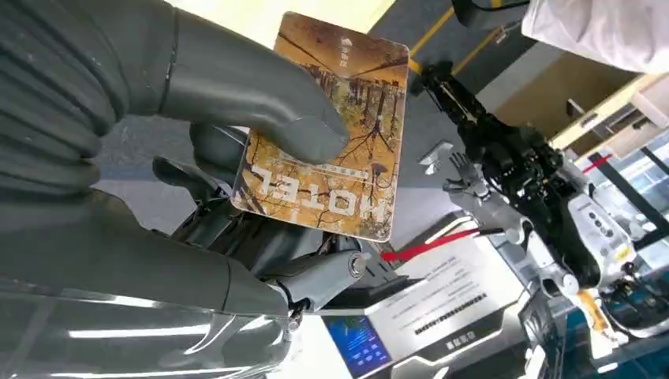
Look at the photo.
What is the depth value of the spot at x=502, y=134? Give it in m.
1.837 m
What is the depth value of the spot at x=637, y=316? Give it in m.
1.423 m
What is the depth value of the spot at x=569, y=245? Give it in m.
1.490 m
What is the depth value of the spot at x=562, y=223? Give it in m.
1.528 m
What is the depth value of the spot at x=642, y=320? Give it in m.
1.412 m
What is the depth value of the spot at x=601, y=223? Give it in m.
1.486 m
